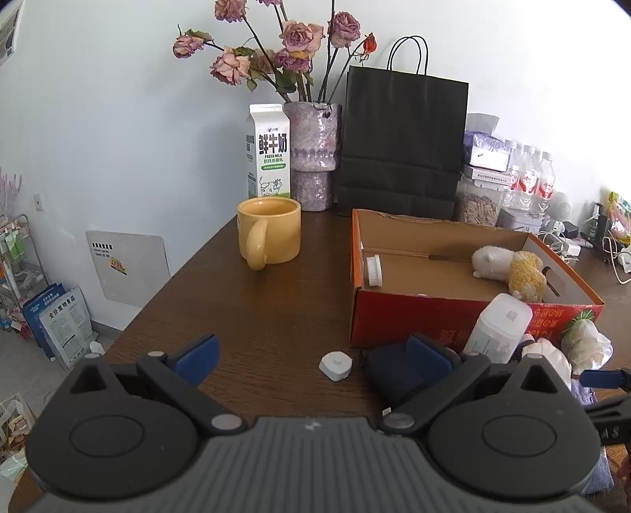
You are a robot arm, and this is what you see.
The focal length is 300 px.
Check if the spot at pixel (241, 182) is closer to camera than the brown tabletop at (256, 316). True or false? false
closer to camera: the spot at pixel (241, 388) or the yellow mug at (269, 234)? spot at pixel (241, 388)
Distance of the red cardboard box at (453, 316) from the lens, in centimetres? 24.6
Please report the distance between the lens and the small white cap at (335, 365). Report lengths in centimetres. 25.1
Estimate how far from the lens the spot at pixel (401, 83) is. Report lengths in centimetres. 49.5
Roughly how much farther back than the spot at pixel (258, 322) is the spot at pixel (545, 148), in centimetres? 24.5
